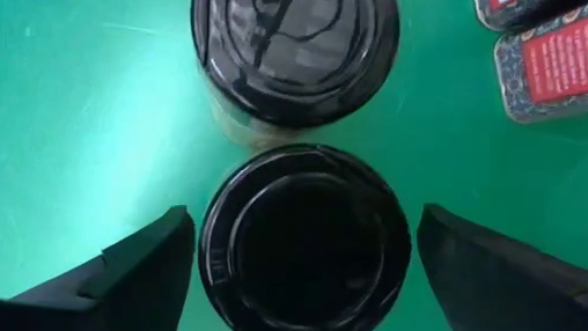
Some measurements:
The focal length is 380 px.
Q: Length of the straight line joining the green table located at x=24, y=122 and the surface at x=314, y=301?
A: About 0.158 m, straight-line.
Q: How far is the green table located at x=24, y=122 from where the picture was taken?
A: Looks like 0.160 m.
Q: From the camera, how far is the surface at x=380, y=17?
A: Around 0.077 m.
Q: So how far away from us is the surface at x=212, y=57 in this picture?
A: 0.072 m or so.
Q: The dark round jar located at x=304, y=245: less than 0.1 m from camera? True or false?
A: True.
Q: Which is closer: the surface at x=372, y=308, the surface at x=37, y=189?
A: The surface at x=372, y=308 sits closer.
